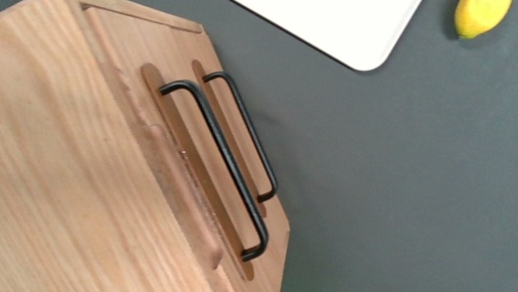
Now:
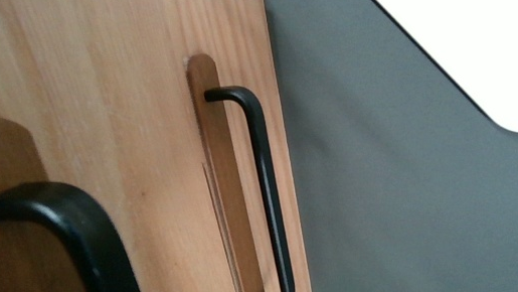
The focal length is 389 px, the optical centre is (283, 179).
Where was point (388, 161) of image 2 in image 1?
[307, 113]
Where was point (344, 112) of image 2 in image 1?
[273, 92]
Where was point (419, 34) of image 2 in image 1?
[301, 36]
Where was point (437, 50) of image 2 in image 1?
[312, 42]
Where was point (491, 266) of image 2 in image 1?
[385, 158]
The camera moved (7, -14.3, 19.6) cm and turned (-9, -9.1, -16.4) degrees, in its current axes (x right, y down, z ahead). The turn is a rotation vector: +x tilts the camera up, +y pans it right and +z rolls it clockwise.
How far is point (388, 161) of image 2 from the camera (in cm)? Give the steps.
Match in image 1: (307, 113)
Lens distortion: small
Corrected for the turn = (307, 113) rotated by (9, 9.1, 16.4) degrees = (400, 65)
Disparity in y = 65 − 161 = -96 px
Pixels from centre = 65 − 179 = -114 px
Depth = (focal length × move down − pixels from centre × move ahead) / disparity = (389 × (-14.3) − (-114) × 19.6) / (-96) = (-5562.7 − (-2234.4)) / (-96) = -3328.3 / (-96) = 34.7 cm
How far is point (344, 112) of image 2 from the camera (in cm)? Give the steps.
Match in image 1: (273, 92)
Lens distortion: small
Corrected for the turn = (273, 92) rotated by (9, 9.1, 16.4) degrees = (371, 34)
Disparity in y = 34 − 112 = -78 px
Pixels from centre = 34 − 179 = -145 px
Depth = (focal length × move down − pixels from centre × move ahead) / disparity = (389 × (-14.3) − (-145) × 19.6) / (-78) = (-5562.7 − (-2842)) / (-78) = -2720.7 / (-78) = 34.9 cm
